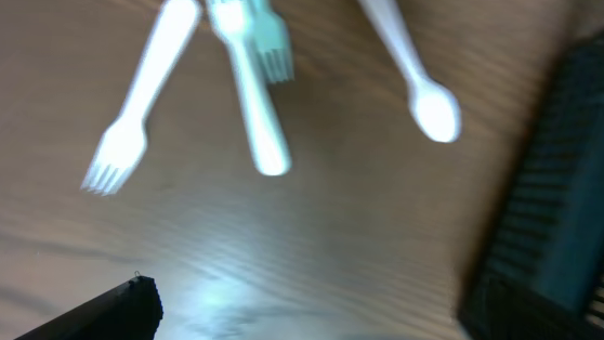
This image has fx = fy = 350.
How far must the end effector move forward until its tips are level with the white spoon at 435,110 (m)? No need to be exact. 0.21
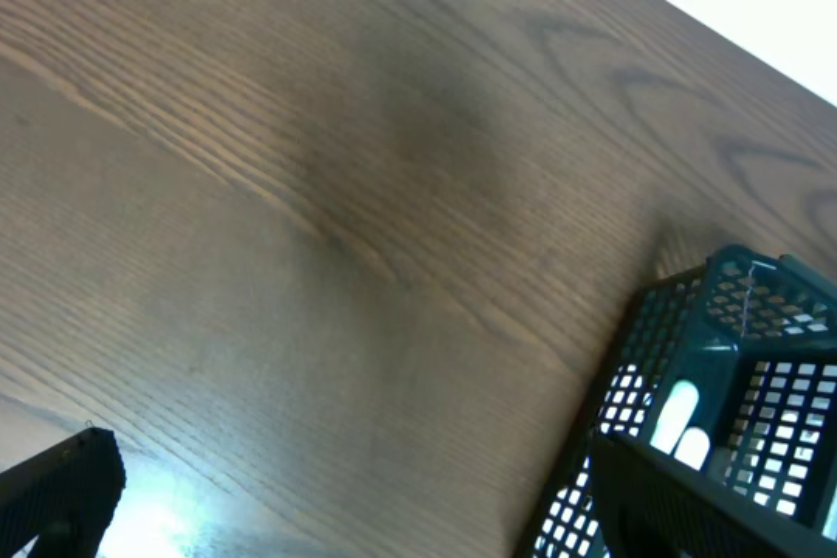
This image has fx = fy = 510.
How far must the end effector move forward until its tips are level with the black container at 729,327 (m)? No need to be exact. 0.26
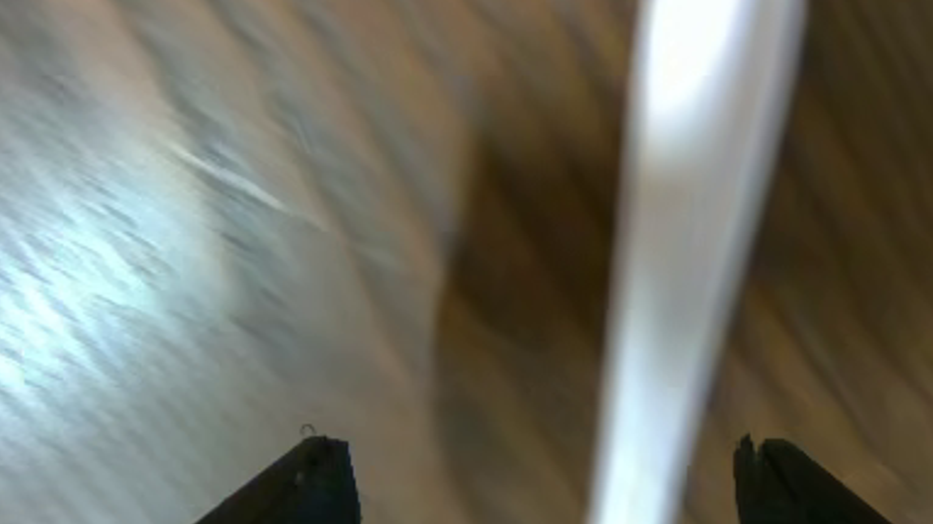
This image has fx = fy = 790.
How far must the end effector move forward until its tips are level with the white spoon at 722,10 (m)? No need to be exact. 0.05
